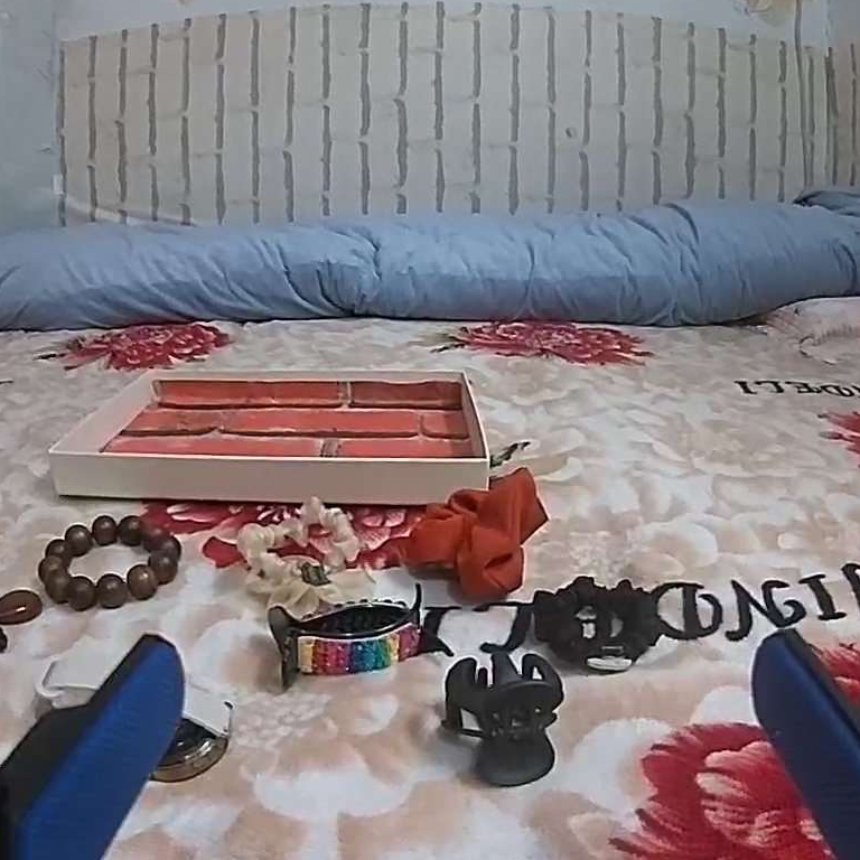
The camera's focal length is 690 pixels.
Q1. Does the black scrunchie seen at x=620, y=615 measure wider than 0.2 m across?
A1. no

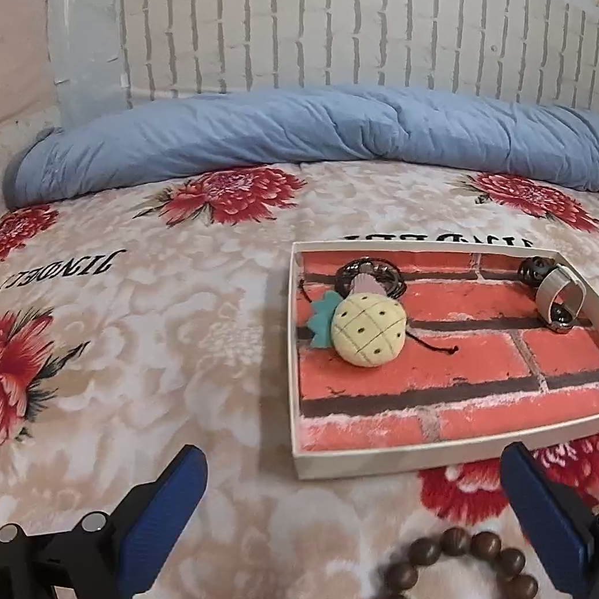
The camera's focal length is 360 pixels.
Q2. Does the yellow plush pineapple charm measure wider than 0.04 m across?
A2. yes

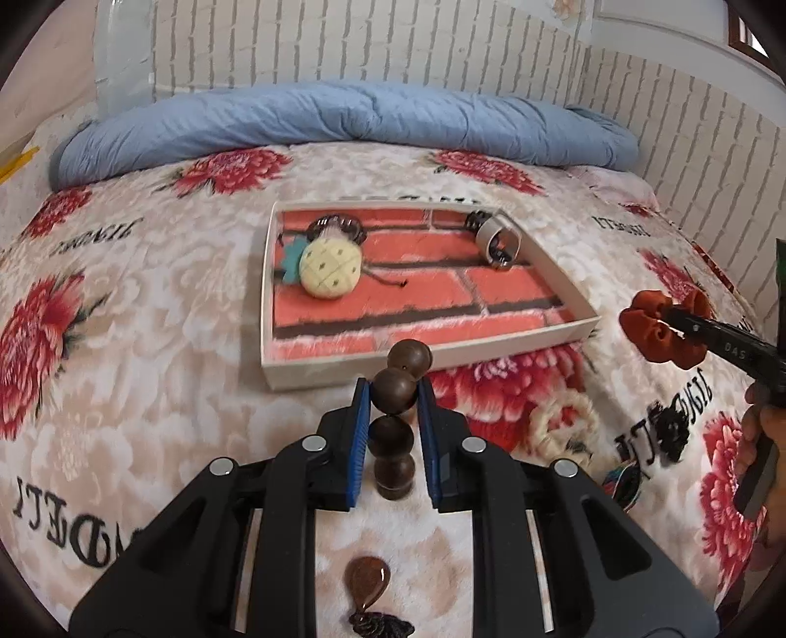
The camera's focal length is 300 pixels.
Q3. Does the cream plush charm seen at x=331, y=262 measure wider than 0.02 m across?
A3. yes

